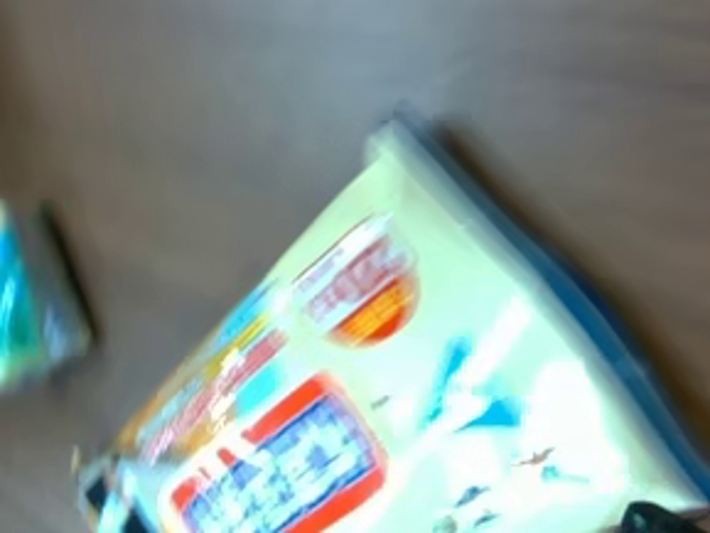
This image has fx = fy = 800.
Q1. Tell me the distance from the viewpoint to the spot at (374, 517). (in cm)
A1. 25.8

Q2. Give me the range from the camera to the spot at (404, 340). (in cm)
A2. 25.3

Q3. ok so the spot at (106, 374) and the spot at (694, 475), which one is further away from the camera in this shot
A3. spot at (106, 374)

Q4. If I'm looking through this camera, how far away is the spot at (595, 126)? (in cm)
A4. 23.9

